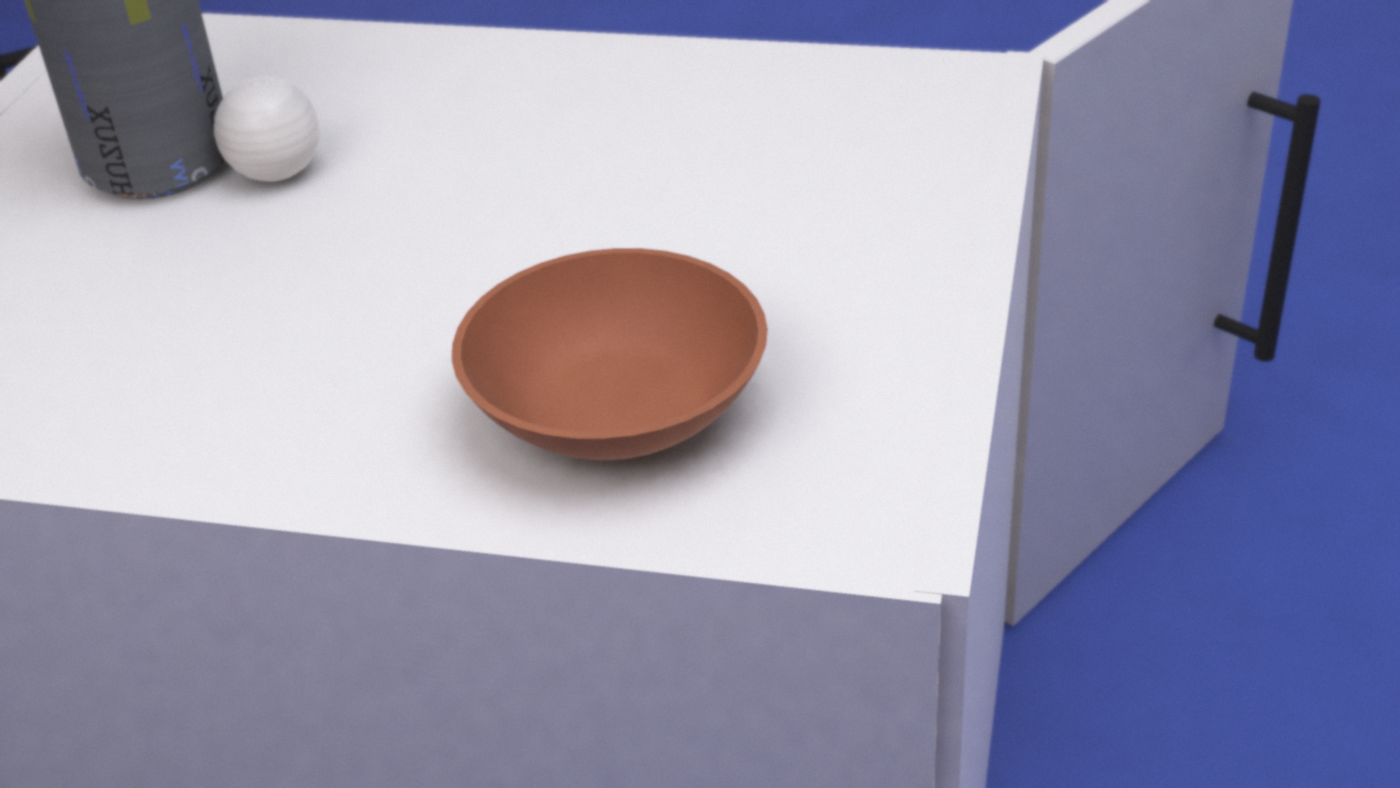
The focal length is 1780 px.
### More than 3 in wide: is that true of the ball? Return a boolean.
False

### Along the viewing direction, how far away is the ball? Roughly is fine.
Approximately 26 in.

